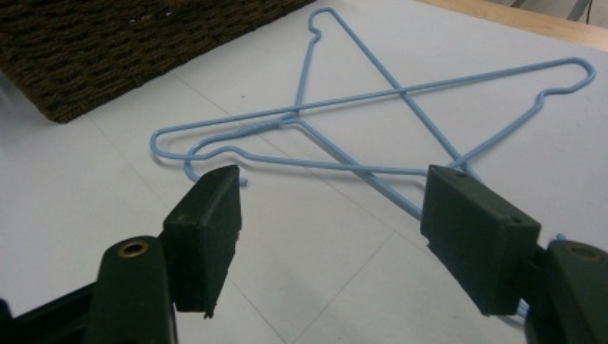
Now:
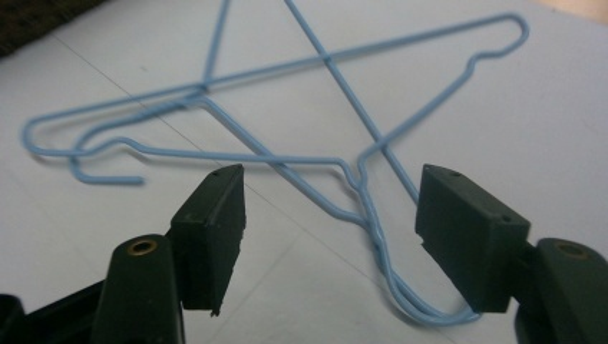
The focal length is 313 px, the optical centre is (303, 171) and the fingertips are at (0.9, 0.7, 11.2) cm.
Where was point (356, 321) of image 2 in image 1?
[453, 316]
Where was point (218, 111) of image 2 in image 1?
[309, 130]
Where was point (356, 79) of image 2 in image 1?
[431, 109]
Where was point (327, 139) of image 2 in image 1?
[409, 156]
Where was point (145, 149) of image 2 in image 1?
[250, 156]
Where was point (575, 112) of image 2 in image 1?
out of view
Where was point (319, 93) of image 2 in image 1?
[397, 119]
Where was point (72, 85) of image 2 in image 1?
[186, 107]
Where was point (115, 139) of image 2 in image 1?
[225, 147]
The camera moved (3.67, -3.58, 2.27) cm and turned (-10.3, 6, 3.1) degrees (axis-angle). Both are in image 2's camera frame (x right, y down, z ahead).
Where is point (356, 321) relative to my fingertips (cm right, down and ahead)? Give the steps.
In image 1: (453, 316)
Lens distortion: small
Without the rotation = (453, 316) rotated by (10.3, -6, -3.1) degrees = (412, 241)
Parallax in y = 241 - 321 = -80 px
Pixels from centre = 241 - 171 = 70 px
Depth = (focal length * move down - pixels from centre * move ahead) / parallax = (313 * (-3.58) - 70 * 2.27) / (-80) = (-1120.54 - 158.9) / (-80) = -1279.44 / (-80) = 16.0 cm
Right of the camera = (x - centre x) * depth / focal length = (356 - 303) * 16.0 / 313 = 2.7 cm
Down from the camera = (y - centre y) * depth / focal length = (321 - 171) * 16.0 / 313 = 7.7 cm
From the fingertips = (right, down, depth) - fingertips = (2.7, 7.7, 16.0) - (0.9, 0.7, 11.2) = (1.8, 7.0, 4.8) cm
If I closed now, would that point be between the fingertips? no
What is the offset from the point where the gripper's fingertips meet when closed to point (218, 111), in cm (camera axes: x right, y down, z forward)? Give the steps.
In image 1: (309, 130)
Lens distortion: small
Without the rotation = (309, 130) rotated by (10.3, -6, -3.1) degrees = (272, 71)
Parallax in x = 272 - 218 = 54 px
Pixels from centre = 272 - 303 = -31 px
Depth = (focal length * move right - pixels from centre * move ahead) / parallax = (313 * 3.67 - (-31) * 2.27) / 54 = (1148.71 - (-70.37)) / 54 = 1219.08 / 54 = 22.6 cm
Right of the camera = (x - centre x) * depth / focal length = (218 - 303) * 22.6 / 313 = -6.1 cm
Down from the camera = (y - centre y) * depth / focal length = (111 - 171) * 22.6 / 313 = -4.3 cm
From the fingertips = (right, down, depth) - fingertips = (-6.1, -4.3, 22.6) - (0.9, 0.7, 11.2) = (-7.0, -5.0, 11.4) cm
If I closed now, would that point be between the fingertips? no
